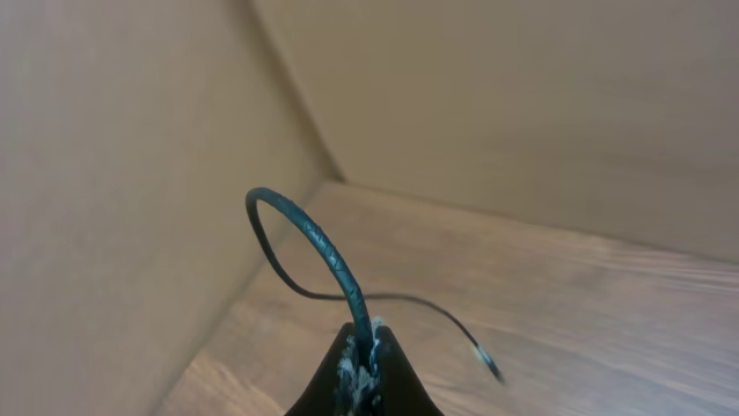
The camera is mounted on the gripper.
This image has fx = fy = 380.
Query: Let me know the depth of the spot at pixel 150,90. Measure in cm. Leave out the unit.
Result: 47.7
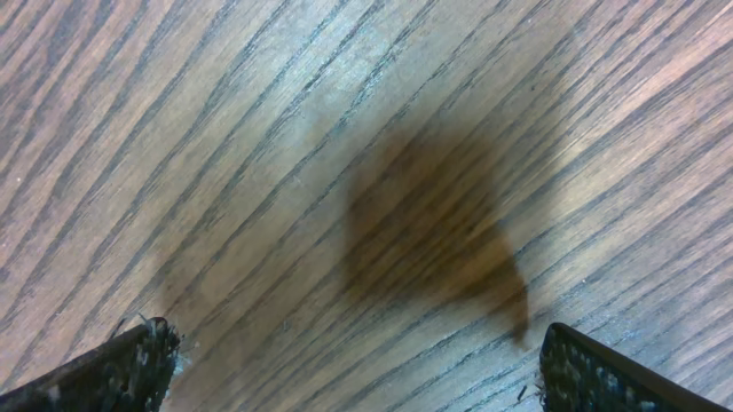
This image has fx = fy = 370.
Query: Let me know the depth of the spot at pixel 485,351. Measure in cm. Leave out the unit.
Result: 10.7
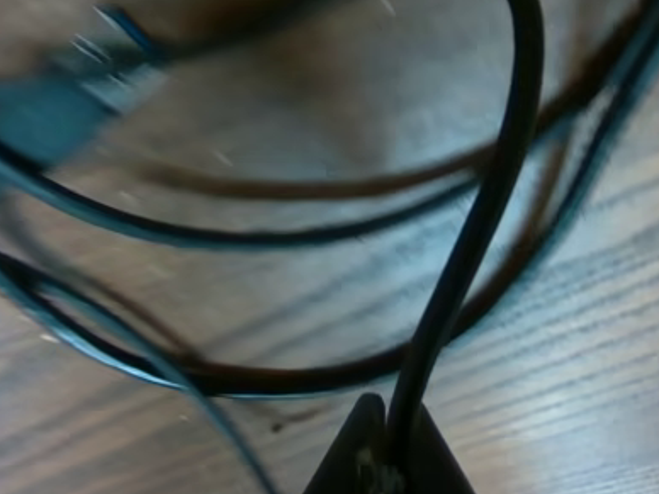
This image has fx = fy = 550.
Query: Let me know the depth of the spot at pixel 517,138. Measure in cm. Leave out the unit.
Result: 9.9
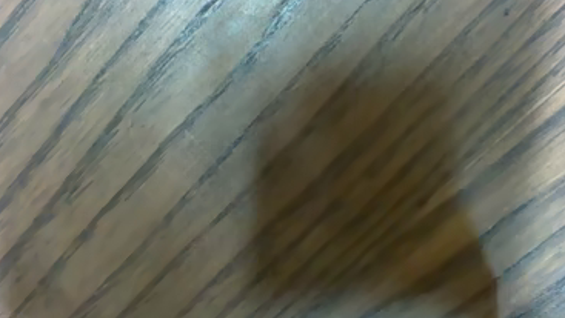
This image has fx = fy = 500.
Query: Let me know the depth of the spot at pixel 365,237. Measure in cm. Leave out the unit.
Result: 10.3
